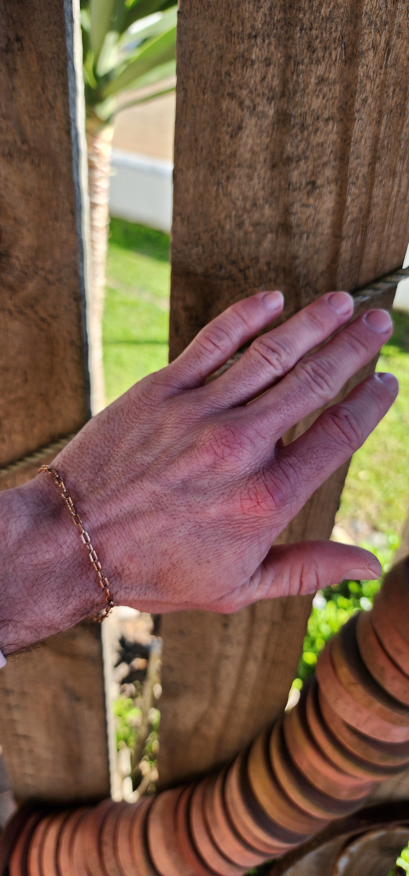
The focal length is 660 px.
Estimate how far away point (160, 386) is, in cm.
28.1
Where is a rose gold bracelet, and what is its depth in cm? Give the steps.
Pixel: (84, 539)
Endpoints: (47, 465), (110, 609)
Span in the image = √((110 - 47)² + (609 - 465)²) = 157 px
Actual span ≈ 6.6 cm
Depth = focal length · actual span / span in the image = 660 · 6.6 / 157 = 27.7 cm
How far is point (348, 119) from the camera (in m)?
0.244
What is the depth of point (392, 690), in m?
0.279
